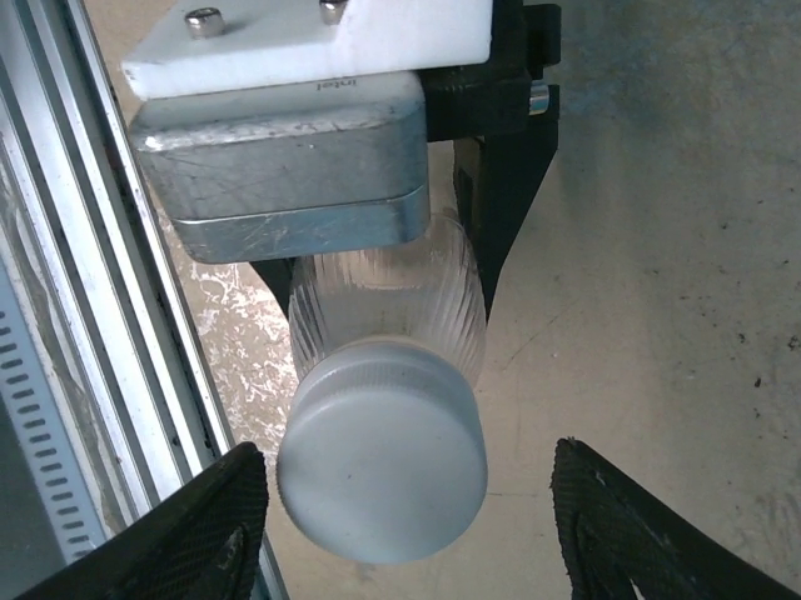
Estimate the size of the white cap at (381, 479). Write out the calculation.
Real span ~ 4.2 cm
Endpoints: (381, 343), (381, 563)
Span in the image = 563 - 343 = 220 px
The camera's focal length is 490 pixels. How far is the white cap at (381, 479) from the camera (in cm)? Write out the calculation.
Distance from the camera = focal length * real span / span in the image = 490 * 4.2 / 220 = 9.4 cm
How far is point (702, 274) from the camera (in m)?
0.26
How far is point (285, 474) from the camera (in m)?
0.09
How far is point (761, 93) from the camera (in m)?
0.25
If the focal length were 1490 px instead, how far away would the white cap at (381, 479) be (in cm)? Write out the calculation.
Distance from the camera = focal length * real span / span in the image = 1490 * 4.2 / 220 = 28.4 cm
